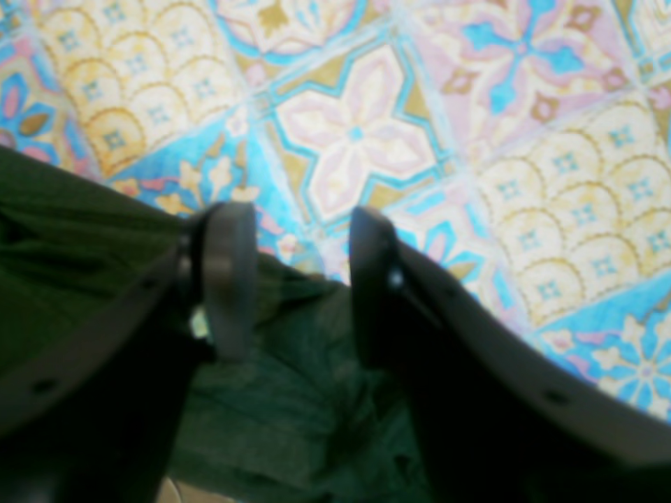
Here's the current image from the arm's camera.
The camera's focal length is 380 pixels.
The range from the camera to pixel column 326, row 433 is 18.8 cm.
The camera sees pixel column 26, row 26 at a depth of 18.6 cm.
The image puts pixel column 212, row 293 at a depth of 8.5 cm.
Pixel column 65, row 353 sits 6.0 cm from the camera.
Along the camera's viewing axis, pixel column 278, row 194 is 20.2 cm out.
